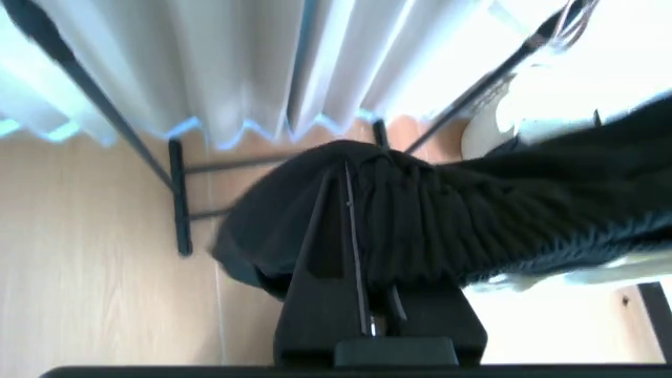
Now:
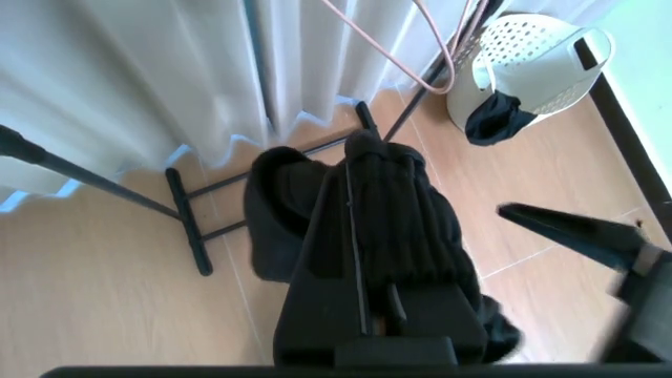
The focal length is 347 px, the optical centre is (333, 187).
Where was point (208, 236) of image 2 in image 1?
[195, 216]
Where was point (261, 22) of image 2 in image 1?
[318, 1]
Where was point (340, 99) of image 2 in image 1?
[361, 112]
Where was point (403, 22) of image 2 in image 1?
[446, 45]
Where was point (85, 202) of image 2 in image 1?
[77, 151]
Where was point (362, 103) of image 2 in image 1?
[381, 121]
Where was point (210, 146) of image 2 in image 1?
[222, 124]
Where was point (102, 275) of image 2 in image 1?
[73, 231]
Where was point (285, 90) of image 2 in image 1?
[314, 84]
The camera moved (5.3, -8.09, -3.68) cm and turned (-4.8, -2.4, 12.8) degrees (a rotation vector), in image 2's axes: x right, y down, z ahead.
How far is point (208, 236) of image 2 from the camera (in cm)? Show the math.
In image 1: (195, 216)
Lens distortion: small
Corrected for the turn = (195, 216) rotated by (4.8, 2.4, -12.8) degrees = (219, 214)
Shift in y = 214 - 236 = -22 px
Pixels from centre = 214 - 187 = 27 px
Depth = (focal length * move down - pixels from centre * move ahead) / shift = (347 * (-8.09) - 27 * (-3.68)) / (-22) = (-2807.23 - (-99.36)) / (-22) = -2707.87 / (-22) = 123.1 cm
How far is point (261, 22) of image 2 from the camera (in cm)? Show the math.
In image 1: (318, 1)
Lens distortion: small
Corrected for the turn = (318, 1) rotated by (4.8, 2.4, -12.8) degrees = (286, -30)
Shift in y = -30 - 22 = -52 px
Pixels from centre = -30 - 187 = -217 px
Depth = (focal length * move down - pixels from centre * move ahead) / shift = (347 * (-8.09) - (-217) * (-3.68)) / (-52) = (-2807.23 - 798.56) / (-52) = -3605.79 / (-52) = 69.3 cm
